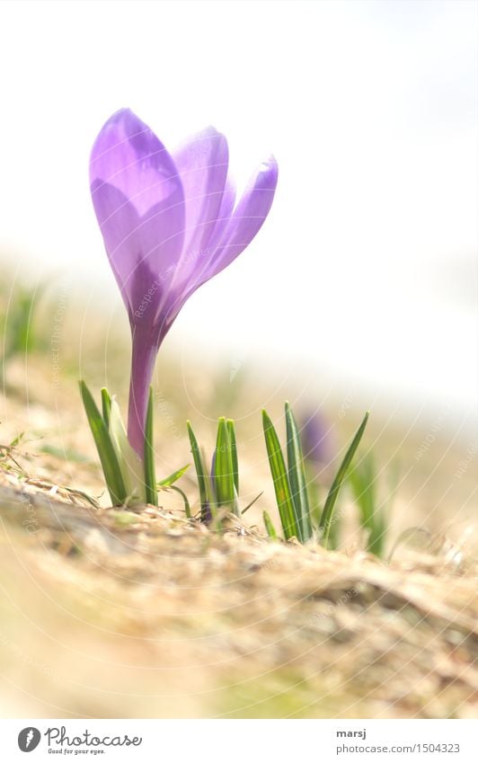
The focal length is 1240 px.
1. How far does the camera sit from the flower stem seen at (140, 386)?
28.1cm
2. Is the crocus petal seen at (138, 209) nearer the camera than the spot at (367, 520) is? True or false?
True
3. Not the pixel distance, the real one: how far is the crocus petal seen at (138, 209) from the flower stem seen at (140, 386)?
4.0cm
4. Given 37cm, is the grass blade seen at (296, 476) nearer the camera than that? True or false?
True
